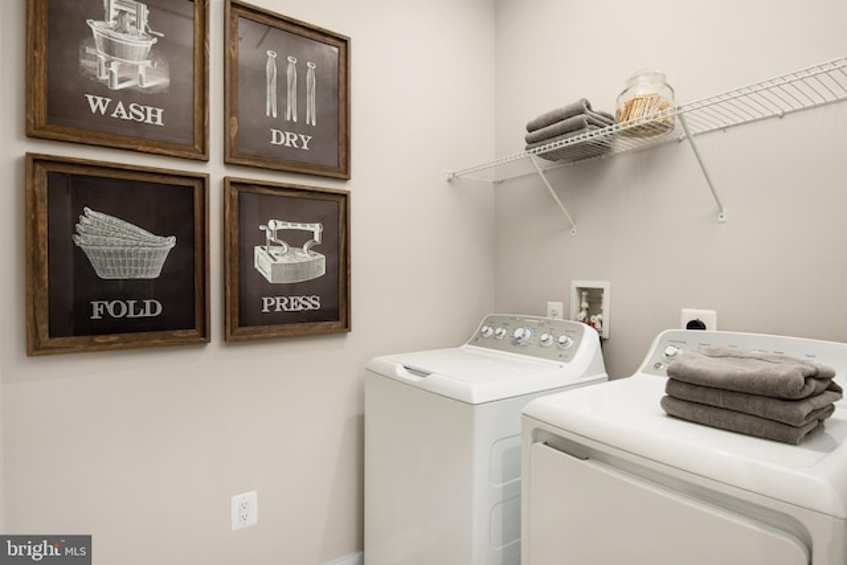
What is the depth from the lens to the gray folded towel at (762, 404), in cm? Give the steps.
Opposite edges: (665, 392), (839, 400)
True size across the line of sight ≈ 30.1 cm
Apparent size = √((839 - 665)² + (400 - 392)²) = 174 px
Focal length ≈ 470 px
Depth = focal length × true size / apparent size = 470 × 30.1 / 174 = 81.3 cm
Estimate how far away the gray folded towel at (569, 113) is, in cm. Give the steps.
Opposite edges: (526, 124), (613, 116)
True size across the line of sight ≈ 28.1 cm
Apparent size = √((613 - 526)² + (124 - 116)²) = 87 px
Depth = focal length × true size / apparent size = 470 × 28.1 / 87 = 151.8 cm
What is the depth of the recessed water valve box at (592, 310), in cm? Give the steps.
Opposite edges: (603, 281), (603, 339)
True size across the line of sight ≈ 21.5 cm
Apparent size = 339 - 281 = 58 px
Depth = focal length × true size / apparent size = 470 × 21.5 / 58 = 174.2 cm
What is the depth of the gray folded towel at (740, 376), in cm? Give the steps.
Opposite edges: (671, 359), (829, 384)
True size across the line of sight ≈ 28.4 cm
Apparent size = √((829 - 671)² + (384 - 359)²) = 160 px
Depth = focal length × true size / apparent size = 470 × 28.4 / 160 = 83.4 cm
